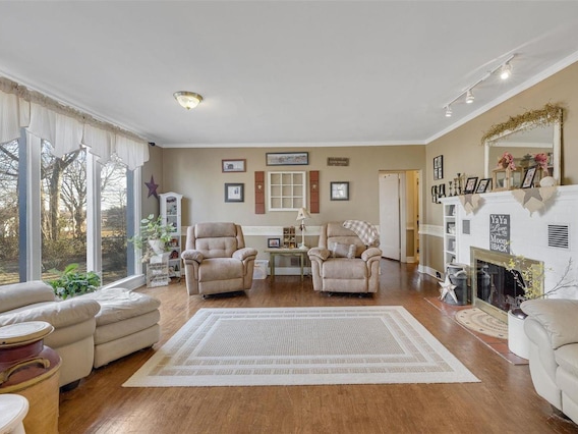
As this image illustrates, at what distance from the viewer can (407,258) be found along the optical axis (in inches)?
261

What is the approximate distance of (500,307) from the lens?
10.2 ft

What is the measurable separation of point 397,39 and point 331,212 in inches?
140

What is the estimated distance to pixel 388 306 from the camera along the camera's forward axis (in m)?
3.61

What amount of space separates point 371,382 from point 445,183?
3.70 meters

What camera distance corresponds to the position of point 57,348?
80.3 inches

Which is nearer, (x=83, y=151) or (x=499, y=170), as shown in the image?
(x=499, y=170)

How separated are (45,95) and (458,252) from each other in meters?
5.16

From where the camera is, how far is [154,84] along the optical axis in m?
3.02

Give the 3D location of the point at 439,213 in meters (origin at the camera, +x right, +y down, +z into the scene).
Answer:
(2.56, -0.06, 4.89)

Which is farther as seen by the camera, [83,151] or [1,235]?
[83,151]

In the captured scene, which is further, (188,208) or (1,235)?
(188,208)

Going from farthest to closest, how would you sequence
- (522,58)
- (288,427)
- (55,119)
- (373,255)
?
(373,255), (55,119), (522,58), (288,427)

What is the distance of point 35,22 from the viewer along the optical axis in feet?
6.90

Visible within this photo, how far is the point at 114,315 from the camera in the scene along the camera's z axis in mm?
2399

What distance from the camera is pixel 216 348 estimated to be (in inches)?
103

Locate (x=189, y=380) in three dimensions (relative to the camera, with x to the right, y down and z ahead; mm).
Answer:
(-710, 1178, 2164)

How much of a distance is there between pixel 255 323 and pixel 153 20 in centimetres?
277

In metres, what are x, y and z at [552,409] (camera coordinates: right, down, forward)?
(1.60, 1.17, 1.72)

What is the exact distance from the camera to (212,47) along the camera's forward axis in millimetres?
2355

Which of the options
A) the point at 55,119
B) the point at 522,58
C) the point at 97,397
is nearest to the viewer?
the point at 97,397

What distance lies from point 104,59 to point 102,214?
228cm

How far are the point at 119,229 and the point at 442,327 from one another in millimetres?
4503
